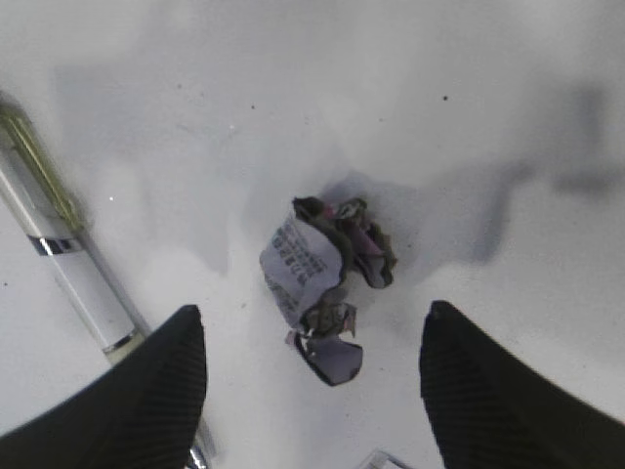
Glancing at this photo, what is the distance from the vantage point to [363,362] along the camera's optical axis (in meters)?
0.152

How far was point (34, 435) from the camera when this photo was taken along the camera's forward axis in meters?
0.067

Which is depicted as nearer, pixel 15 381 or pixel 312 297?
pixel 312 297

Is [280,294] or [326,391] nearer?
[280,294]

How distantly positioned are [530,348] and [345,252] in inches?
2.81

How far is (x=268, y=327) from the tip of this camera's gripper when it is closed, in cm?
3.6

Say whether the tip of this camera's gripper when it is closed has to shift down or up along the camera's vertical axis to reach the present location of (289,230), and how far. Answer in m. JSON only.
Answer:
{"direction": "up", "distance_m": 0.022}

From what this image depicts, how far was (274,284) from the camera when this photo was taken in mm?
133

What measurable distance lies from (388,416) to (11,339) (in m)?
0.127

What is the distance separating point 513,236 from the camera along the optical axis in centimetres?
14.0

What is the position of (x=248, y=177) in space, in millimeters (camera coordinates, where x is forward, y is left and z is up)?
(143, 20, 11)

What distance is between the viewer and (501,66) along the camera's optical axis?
0.428 ft

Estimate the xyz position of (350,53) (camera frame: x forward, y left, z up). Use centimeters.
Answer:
(13.3, -1.0, 4.5)

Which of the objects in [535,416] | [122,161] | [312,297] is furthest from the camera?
[122,161]

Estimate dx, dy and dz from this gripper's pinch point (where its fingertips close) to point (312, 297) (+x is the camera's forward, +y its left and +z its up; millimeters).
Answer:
(4, -1, 4)

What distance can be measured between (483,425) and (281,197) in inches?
3.27

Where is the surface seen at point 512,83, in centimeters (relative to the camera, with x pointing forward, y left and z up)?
(13.1, -5.4, 3.6)

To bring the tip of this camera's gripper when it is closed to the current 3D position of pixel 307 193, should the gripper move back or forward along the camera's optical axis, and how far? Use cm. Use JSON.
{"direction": "forward", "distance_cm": 2.1}

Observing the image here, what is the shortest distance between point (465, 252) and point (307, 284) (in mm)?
50

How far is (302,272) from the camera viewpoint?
0.125 metres

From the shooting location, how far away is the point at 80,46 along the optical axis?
5.46 inches

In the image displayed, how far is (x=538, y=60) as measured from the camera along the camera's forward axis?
0.424 ft

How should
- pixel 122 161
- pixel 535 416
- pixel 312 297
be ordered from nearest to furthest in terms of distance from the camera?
pixel 535 416 < pixel 312 297 < pixel 122 161

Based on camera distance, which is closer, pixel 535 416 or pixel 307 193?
pixel 535 416

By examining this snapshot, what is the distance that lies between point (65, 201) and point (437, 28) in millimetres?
119

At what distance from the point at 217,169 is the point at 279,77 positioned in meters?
0.033

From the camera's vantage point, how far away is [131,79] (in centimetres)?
13.9
